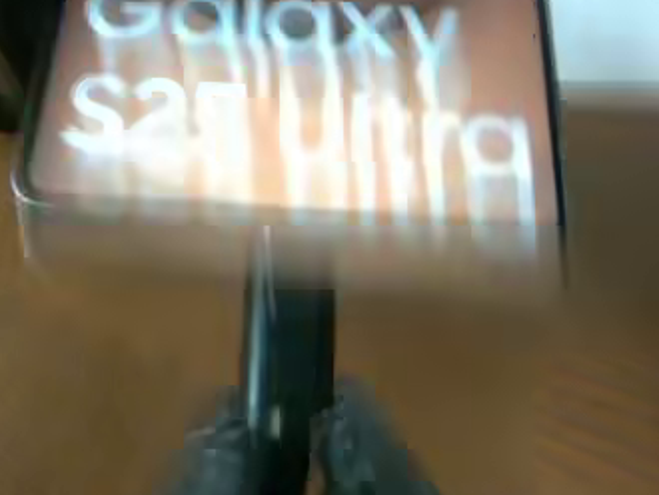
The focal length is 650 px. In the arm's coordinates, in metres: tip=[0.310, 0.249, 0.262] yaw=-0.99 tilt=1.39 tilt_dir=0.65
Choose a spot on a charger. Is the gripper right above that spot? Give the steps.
Charger: at (292, 326)
Going straight down, the gripper lands at: (272, 436)
Error right in the image ≈ 0.009 m
Error up in the image ≈ 0.005 m
Image right, in the arm's axes = (cos(yaw), sin(yaw)) = (cos(-0.99), sin(-0.99)) = (0.549, -0.836)
Image up, in the arm's axes = (-sin(yaw), cos(yaw)) = (0.836, 0.549)
Move = error right · image right + error up · image up = 0.009 · (0.549, -0.836) + 0.005 · (0.836, 0.549) = (0.009, -0.005) m
Goal = tip + move = (0.310, 0.249) + (0.009, -0.005) = (0.319, 0.244) m
Length of the move = √(0.009² + (-0.005)²) = 0.010 m
Lined up (within 0.02 m)? 0.010 < 0.02, so yes
